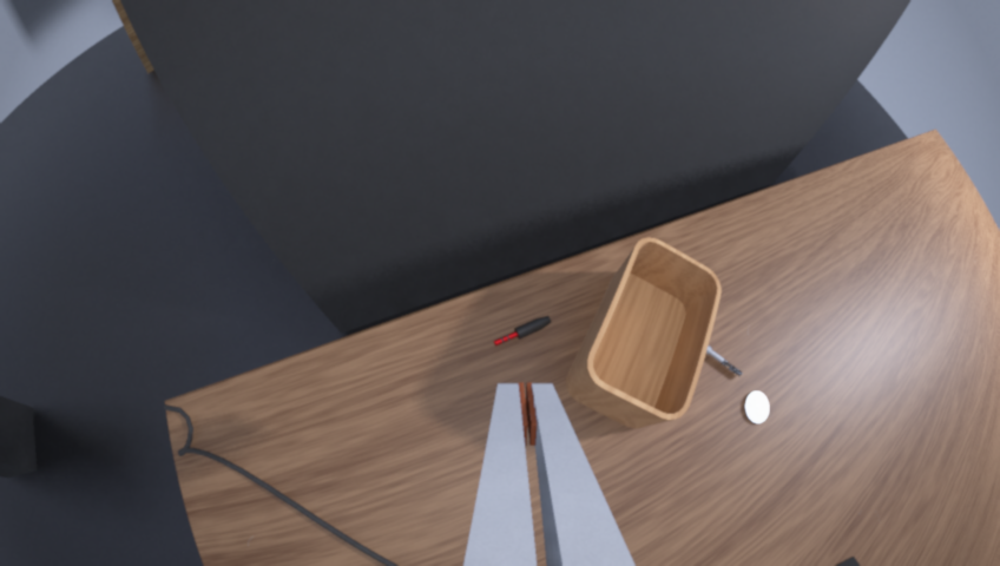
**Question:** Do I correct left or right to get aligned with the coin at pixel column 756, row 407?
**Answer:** Right, that's it.

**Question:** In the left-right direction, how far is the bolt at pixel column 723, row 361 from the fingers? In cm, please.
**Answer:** It comes to 13.3 cm right.

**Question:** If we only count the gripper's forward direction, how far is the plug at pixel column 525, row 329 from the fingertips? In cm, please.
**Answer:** Roughly 7.9 cm ahead of the tips.

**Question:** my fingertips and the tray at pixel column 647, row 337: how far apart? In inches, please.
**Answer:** I estimate 4.6 in.

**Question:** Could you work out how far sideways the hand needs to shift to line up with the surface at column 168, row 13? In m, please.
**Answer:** It's 0.314 m left.

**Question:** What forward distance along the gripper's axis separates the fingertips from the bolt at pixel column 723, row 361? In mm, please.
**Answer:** The bolt at pixel column 723, row 361 is 74 mm ahead.

